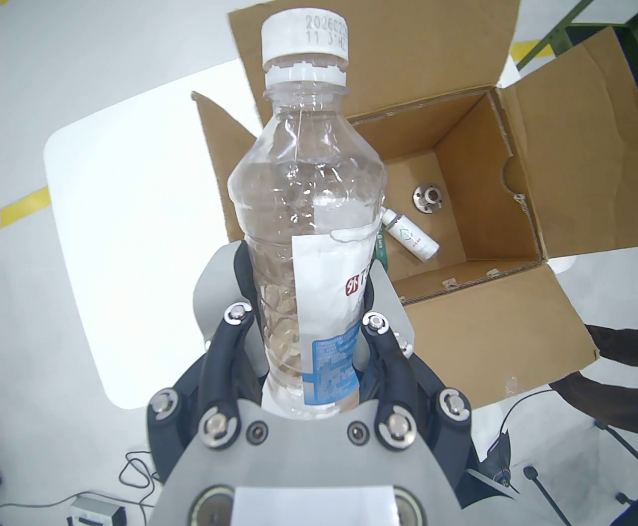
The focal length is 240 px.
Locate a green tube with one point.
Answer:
(381, 248)

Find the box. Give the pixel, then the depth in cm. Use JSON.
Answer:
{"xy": [498, 240], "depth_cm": 33.9}

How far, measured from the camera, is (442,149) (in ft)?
1.355

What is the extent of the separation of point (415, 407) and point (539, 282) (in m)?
0.314

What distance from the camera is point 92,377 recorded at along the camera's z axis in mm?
1037

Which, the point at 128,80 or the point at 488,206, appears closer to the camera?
the point at 488,206

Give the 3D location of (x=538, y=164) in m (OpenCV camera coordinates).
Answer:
(0.256, -0.114, 0.249)

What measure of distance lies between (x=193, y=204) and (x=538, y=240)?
1.763 ft

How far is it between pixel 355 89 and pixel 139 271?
1.545 feet

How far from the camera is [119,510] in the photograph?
98.8 cm

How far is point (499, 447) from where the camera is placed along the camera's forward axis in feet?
2.301

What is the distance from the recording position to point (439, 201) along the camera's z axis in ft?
1.415

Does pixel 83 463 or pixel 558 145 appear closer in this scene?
pixel 558 145

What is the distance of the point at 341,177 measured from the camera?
0.269ft

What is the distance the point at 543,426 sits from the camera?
3.332ft

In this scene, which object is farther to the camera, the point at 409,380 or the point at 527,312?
the point at 527,312

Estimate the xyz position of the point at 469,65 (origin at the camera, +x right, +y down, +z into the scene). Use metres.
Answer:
(0.187, -0.235, 0.259)

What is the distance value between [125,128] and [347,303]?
0.594 metres

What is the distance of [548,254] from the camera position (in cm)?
27.1

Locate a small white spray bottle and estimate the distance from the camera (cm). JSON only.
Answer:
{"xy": [411, 240], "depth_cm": 41.6}

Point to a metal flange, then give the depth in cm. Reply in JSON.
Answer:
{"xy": [428, 197], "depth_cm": 42.7}
